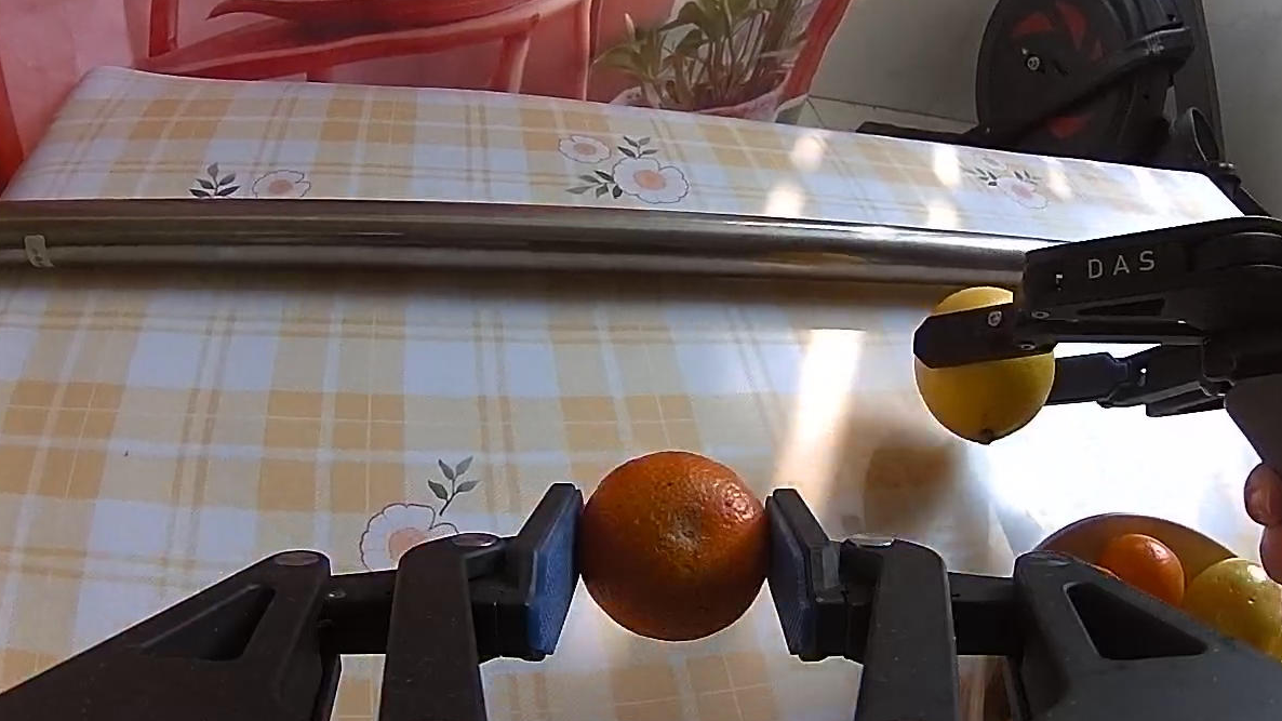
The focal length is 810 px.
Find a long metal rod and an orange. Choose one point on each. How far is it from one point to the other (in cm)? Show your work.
Long metal rod: pixel (9, 232), depth ≈ 24.3 cm
Orange: pixel (669, 535), depth ≈ 12.5 cm
Offset across the image ≈ 27.3 cm
Depth offset = 24.3 - 12.5 = 11.8 cm
Total distance = √(offset across the image² + depth offset²) = √(27.3² + 11.8²) = 29.7 cm
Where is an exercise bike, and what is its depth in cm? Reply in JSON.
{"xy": [1095, 52], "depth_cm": 117.5}
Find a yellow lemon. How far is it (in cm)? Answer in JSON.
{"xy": [982, 403], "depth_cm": 27.1}
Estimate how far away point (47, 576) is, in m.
0.18
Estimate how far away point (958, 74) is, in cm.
158.1
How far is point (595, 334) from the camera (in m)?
0.32
